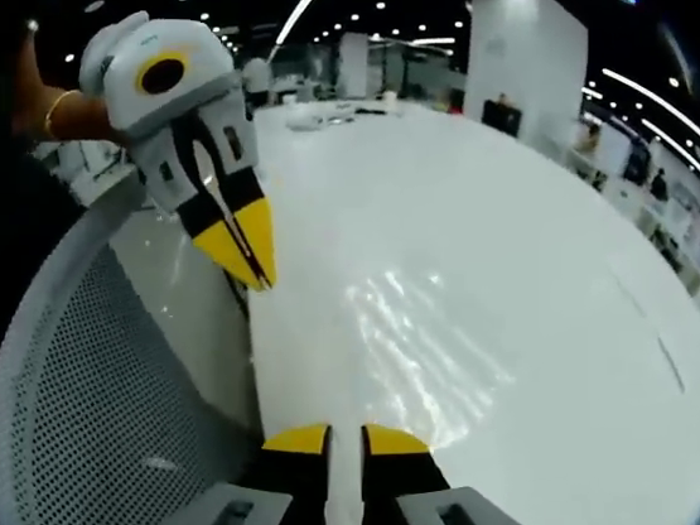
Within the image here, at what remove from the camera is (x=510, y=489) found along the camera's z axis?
0.114 m

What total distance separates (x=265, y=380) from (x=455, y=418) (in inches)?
5.95

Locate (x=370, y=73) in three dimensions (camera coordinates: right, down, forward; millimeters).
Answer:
(434, -3948, 4518)

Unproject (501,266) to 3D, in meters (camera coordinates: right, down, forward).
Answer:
(0.190, 0.001, 0.297)

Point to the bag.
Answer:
(437, 338)

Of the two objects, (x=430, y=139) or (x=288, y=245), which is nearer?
(x=288, y=245)

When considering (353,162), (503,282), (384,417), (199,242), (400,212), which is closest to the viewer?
(199,242)

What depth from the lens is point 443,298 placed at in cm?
25.6

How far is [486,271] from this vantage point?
0.288 m

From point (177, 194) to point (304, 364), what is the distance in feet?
0.508

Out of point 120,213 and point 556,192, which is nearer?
point 120,213

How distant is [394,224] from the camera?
0.354 m

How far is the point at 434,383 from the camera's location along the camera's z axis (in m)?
0.188

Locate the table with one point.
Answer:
(569, 186)

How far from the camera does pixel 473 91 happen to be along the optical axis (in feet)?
7.523

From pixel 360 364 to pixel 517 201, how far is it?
1.529 feet

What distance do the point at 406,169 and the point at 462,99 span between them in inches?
116.87

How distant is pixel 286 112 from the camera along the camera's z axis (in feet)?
3.607

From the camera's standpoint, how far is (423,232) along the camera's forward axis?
0.340 meters

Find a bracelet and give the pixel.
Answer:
[47,125]
